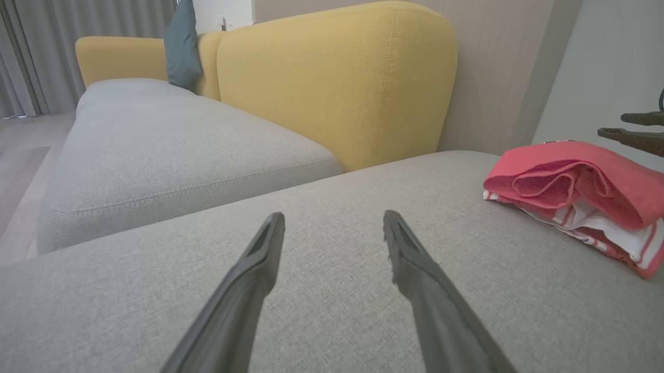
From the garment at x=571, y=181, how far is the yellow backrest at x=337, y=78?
53.2 cm
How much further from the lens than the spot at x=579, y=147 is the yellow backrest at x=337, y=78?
38.2 cm
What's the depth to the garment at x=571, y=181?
23.0 cm
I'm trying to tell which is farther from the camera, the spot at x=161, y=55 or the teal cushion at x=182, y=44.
the spot at x=161, y=55
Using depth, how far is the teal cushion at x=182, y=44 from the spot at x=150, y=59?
93.1 cm
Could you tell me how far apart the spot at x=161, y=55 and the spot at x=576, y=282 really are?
276.1 cm
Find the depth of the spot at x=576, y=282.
19.9 cm
